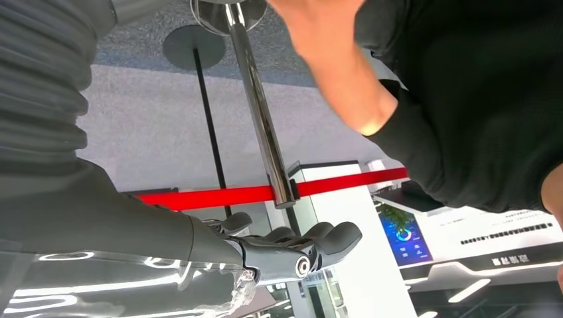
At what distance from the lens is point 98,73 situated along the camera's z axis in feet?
4.616

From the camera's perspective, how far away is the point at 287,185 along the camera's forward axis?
2.780 ft

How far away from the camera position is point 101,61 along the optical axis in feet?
4.417
